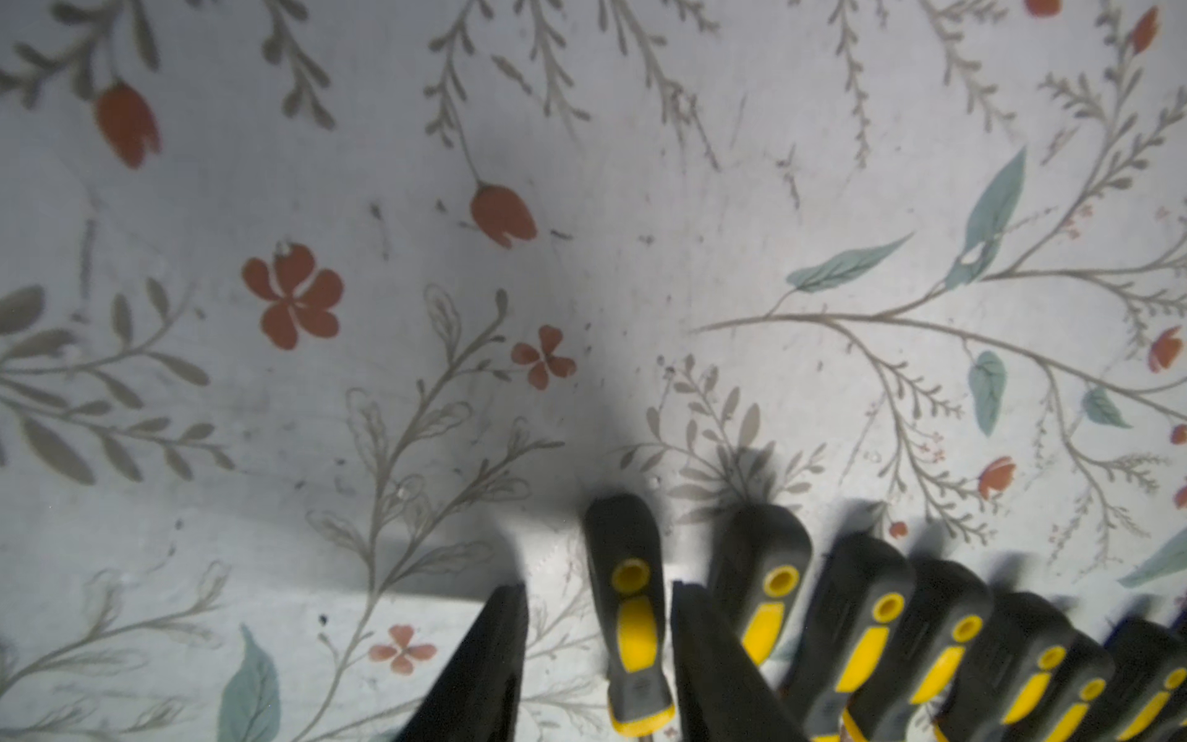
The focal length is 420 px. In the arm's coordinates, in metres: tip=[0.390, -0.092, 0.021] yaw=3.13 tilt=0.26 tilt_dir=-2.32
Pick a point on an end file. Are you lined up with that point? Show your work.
End file: at (633, 616)
Spot straight below the gripper: (593, 605)
Error right in the image ≈ 0.007 m
Error up in the image ≈ 0.005 m, after correcting for the viewing angle (in raw pixels, the point is below the landing spot)
Image right, in the arm's axes = (cos(yaw), sin(yaw)) = (cos(3.13), sin(3.13)) = (-1.000, 0.012)
Image up, in the arm's axes = (-sin(yaw), cos(yaw)) = (-0.012, -1.000)
Move = error right * image right + error up * image up = 0.007 * (-1.000, 0.012) + 0.005 * (-0.012, -1.000) = (-0.007, -0.005) m
Goal = tip + move = (0.390, -0.092) + (-0.007, -0.005) = (0.383, -0.097) m
Distance to move = sqrt((-0.007)^2 + (-0.005)^2) = 0.009 m
Lined up (within 0.02 m)? 0.009 < 0.02, so yes
